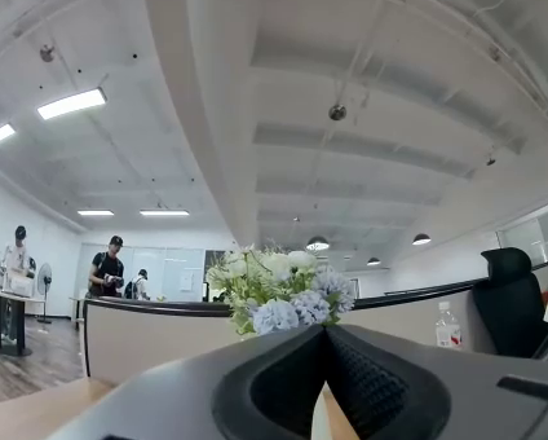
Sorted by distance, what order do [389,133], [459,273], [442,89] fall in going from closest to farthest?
[442,89]
[389,133]
[459,273]

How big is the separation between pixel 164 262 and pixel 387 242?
7.236 metres

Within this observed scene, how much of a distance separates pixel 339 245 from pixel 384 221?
6.385 feet

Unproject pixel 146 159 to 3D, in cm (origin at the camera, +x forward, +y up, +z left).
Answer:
(392.7, 126.1, 273.1)

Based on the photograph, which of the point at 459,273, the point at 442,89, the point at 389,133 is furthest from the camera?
the point at 459,273

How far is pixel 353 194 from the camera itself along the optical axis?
4554mm

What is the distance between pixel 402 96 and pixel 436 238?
4.622 m

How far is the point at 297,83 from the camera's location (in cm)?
238.9

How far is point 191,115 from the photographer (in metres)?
1.260

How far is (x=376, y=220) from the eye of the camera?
5567mm

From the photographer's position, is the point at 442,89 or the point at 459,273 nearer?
the point at 442,89

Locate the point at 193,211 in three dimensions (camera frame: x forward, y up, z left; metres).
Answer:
(5.561, 0.244, 2.281)

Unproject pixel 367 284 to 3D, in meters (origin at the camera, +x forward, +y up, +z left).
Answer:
(7.004, -2.627, -3.712)

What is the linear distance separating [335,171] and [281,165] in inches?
46.64

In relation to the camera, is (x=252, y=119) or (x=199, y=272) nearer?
(x=252, y=119)

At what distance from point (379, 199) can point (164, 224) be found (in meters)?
6.127

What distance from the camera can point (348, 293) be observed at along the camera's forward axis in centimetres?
21.3

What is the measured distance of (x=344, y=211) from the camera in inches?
207.29

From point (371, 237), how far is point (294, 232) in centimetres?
285.1

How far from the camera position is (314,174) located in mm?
4094

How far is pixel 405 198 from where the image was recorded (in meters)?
4.540

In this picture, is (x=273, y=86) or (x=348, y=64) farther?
(x=273, y=86)

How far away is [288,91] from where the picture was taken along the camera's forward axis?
2.531 m
